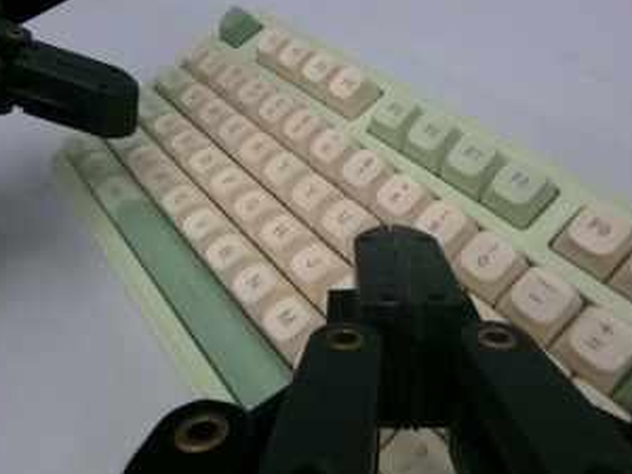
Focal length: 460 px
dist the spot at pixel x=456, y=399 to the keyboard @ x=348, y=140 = 12.5 cm
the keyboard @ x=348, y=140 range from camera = 17.8 cm
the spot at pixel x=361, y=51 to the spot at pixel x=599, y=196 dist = 17.3 cm
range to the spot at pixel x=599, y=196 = 14.2 cm
